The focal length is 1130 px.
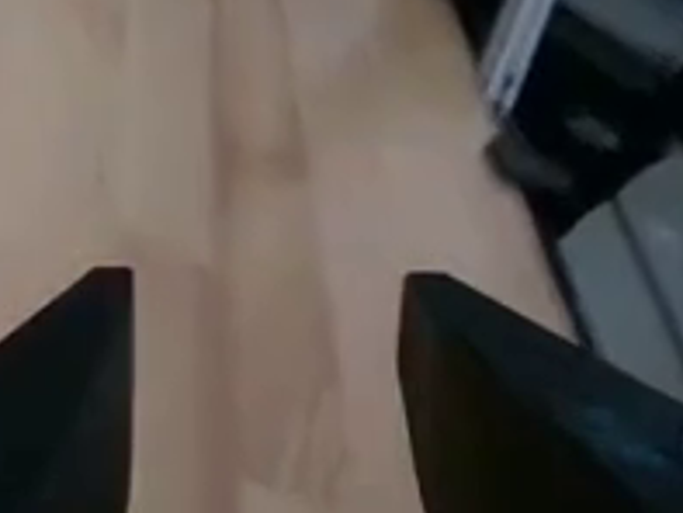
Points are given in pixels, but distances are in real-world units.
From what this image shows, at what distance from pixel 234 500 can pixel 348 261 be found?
0.474ft

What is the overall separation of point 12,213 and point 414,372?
25.5 centimetres

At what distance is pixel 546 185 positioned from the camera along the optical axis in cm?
61.6

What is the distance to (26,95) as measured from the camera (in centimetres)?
37.2

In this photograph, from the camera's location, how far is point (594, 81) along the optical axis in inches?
31.73

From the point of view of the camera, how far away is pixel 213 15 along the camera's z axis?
49.9 centimetres

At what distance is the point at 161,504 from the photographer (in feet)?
1.00

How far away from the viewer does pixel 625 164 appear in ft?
2.81

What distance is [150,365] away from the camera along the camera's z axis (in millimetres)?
335

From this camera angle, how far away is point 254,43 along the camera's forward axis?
51.4 centimetres

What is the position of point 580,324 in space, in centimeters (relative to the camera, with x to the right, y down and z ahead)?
(11.0, 3.0, 55.7)

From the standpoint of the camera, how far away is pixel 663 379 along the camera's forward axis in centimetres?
289.6

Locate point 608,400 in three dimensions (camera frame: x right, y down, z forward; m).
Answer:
(0.018, 0.010, 0.083)

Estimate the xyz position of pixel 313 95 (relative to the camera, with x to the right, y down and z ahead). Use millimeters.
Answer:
(-14, -75, 519)

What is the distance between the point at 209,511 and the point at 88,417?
24.6 centimetres
